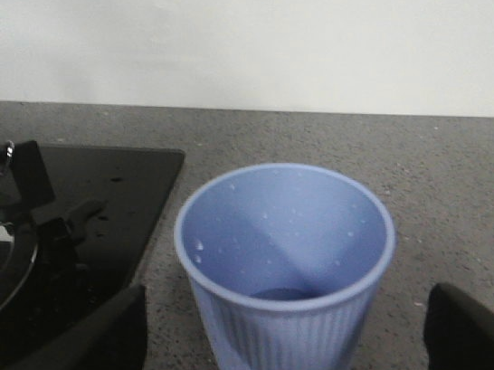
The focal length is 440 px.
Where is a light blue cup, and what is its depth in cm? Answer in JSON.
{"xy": [284, 246], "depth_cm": 22.9}
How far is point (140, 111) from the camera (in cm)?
47.9
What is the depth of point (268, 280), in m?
0.239
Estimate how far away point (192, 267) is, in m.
0.156
